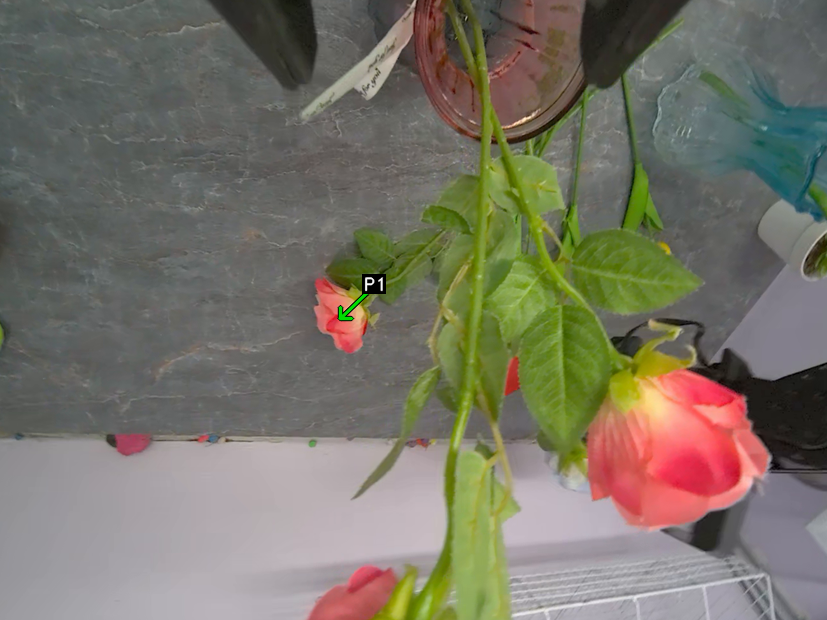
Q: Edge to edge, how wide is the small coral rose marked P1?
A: 6.1 centimetres
